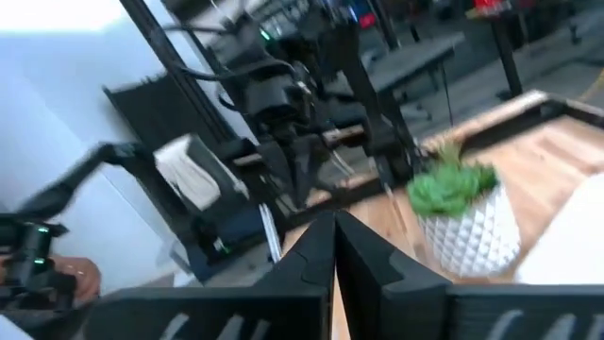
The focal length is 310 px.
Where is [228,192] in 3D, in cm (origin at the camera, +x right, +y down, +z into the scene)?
(-48.5, 13.3, 188.3)

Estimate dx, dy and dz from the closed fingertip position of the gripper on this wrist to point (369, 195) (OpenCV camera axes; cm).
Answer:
(15.0, 4.8, 69.8)

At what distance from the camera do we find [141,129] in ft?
9.459

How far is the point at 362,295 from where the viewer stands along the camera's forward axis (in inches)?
2.76

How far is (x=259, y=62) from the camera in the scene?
1.118ft

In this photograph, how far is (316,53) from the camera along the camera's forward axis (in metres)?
0.334

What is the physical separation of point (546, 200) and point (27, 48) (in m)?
3.444

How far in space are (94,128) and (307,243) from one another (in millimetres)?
3232

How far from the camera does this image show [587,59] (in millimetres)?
2499

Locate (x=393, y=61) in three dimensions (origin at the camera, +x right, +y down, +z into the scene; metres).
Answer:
(0.399, -0.511, 1.444)

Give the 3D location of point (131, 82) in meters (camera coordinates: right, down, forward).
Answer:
(-1.776, -0.882, 3.069)

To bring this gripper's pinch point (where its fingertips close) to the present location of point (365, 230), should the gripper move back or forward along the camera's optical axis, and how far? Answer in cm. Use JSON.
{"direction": "back", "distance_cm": 2.2}

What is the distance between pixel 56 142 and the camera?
255.4 centimetres

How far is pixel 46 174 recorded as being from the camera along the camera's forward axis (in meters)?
2.679

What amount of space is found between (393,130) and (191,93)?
1.583ft

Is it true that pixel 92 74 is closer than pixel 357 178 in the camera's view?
No

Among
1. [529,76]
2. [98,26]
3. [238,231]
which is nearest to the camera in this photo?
[238,231]

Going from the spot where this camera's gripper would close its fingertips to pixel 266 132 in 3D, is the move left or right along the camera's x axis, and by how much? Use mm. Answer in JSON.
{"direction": "left", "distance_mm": 57}

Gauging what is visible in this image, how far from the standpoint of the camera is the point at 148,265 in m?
3.062

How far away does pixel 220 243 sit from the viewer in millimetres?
938

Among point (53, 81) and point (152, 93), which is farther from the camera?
point (152, 93)

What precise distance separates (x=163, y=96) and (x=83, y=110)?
0.724 meters

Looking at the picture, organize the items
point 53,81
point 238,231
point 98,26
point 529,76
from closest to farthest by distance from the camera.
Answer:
point 238,231 < point 53,81 < point 529,76 < point 98,26

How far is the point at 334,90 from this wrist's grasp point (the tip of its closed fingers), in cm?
26.3

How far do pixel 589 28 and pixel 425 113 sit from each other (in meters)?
1.690

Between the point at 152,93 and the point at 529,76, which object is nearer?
the point at 529,76

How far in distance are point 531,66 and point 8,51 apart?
445.2 cm
